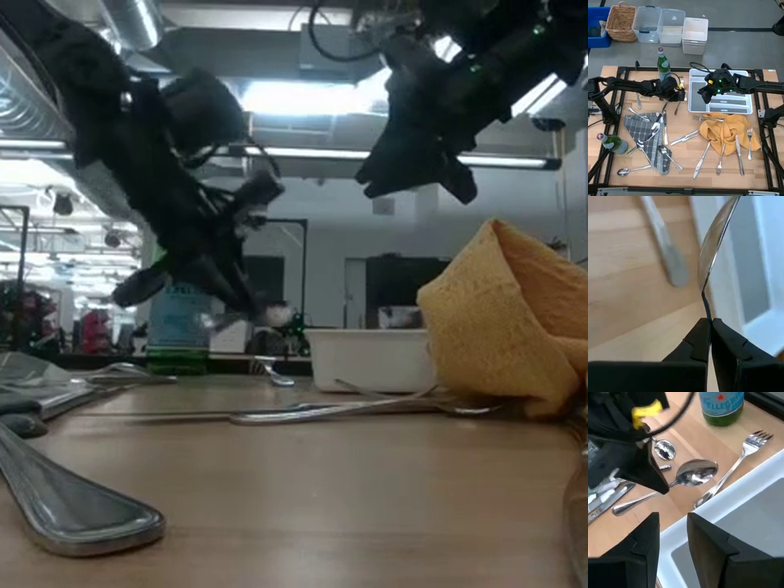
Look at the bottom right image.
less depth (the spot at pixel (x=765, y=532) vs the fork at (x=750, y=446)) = The spot at pixel (x=765, y=532)
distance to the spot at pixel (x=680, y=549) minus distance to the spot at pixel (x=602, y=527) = -5.4 cm
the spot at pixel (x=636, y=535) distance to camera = 6.8 cm
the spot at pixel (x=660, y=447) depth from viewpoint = 38.4 cm
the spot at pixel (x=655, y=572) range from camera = 7.8 cm
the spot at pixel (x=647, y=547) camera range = 6.0 cm
